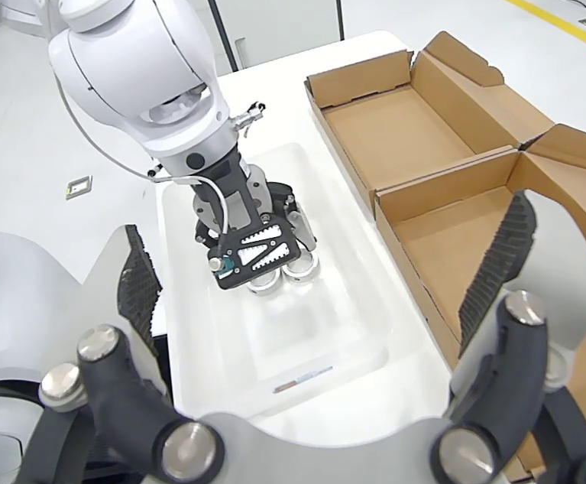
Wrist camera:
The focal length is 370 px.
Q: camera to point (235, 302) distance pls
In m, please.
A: I'd estimate 0.491 metres.
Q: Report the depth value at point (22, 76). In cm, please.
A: Estimated at 267.6 centimetres.
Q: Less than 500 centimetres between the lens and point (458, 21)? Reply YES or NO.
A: YES
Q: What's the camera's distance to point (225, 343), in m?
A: Looks like 0.463 metres.
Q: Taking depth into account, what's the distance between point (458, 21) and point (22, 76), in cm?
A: 303.1 centimetres or so.
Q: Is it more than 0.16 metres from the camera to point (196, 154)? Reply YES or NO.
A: YES
